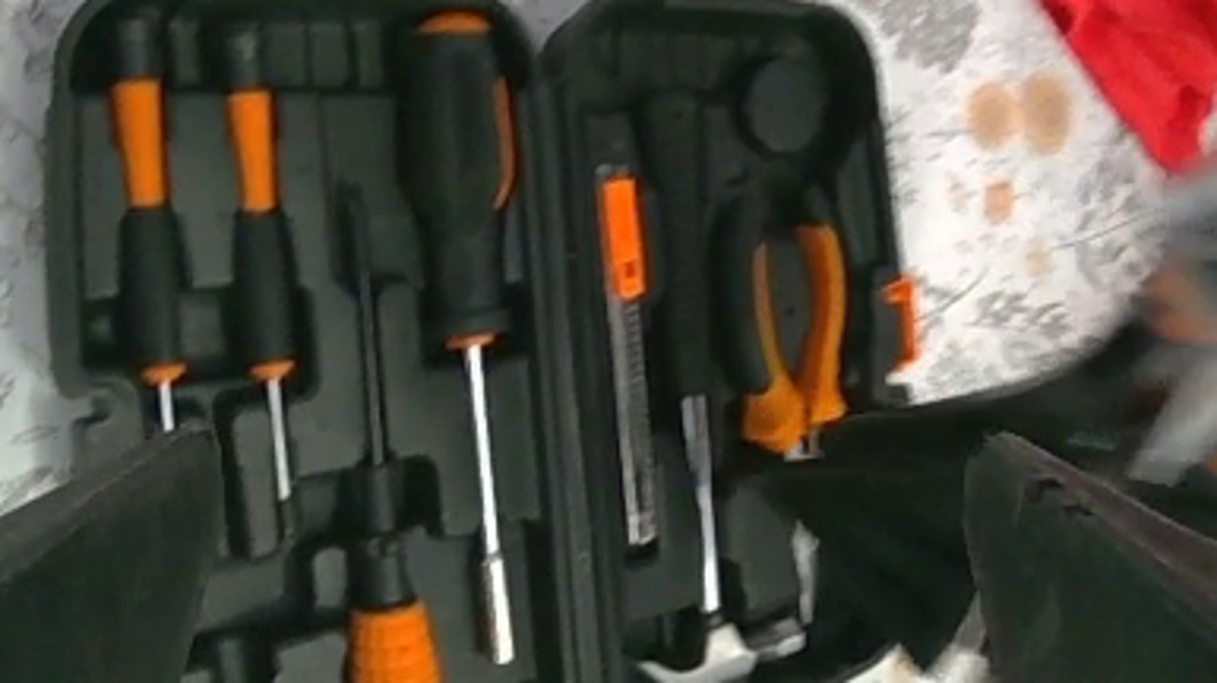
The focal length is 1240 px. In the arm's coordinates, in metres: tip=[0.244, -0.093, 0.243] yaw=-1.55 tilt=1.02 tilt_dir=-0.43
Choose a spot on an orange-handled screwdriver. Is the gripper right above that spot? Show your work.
Orange-handled screwdriver: pixel (150, 245)
Where the gripper would land: (146, 373)
Error right in the picture ≈ 0.001 m
Error up in the picture ≈ 0.033 m
Picture right, in the arm's axes = (cos(yaw), sin(yaw)) = (cos(-1.55), sin(-1.55)) = (0.021, -1.000)
Picture up, in the arm's axes = (-sin(yaw), cos(yaw)) = (1.000, 0.021)
Move = error right · picture right + error up · picture up = 0.001 · (0.021, -1.000) + 0.033 · (1.000, 0.021) = (0.033, 0.000) m
New position = tip + move = (0.244, -0.093) + (0.033, 0.000) = (0.277, -0.093) m
Distance to move = √(0.033² + 0.000²) = 0.033 m
Lined up (within 0.02 m)? 0.033 ≥ 0.02, so no
